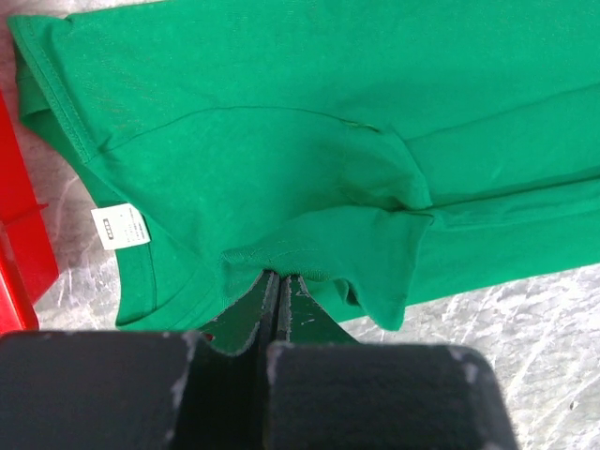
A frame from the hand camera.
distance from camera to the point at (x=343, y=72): 24 centimetres
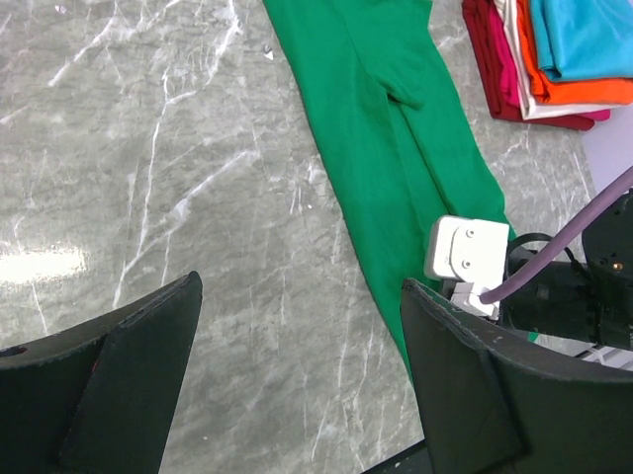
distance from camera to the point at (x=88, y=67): 30 centimetres
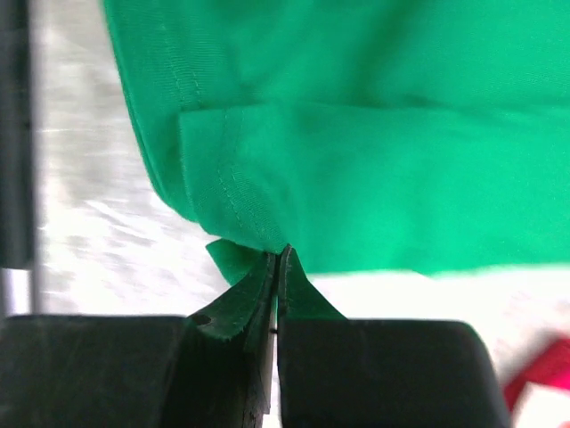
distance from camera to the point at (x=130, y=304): 22 centimetres
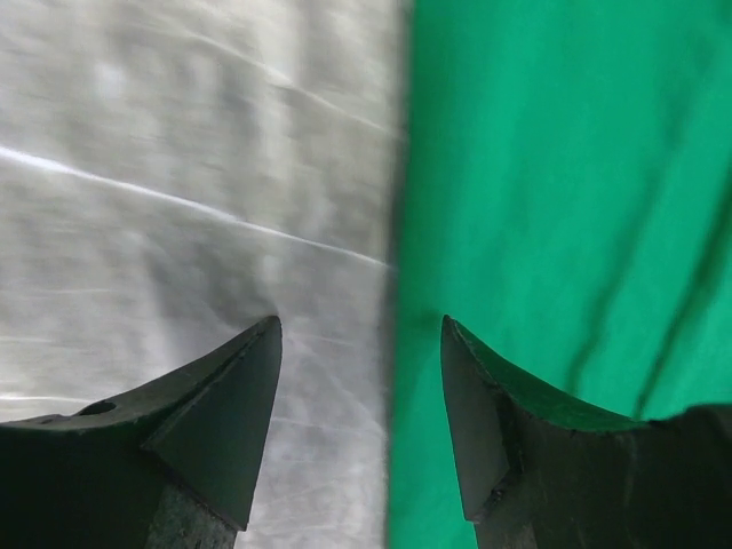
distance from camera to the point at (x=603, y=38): 13 centimetres
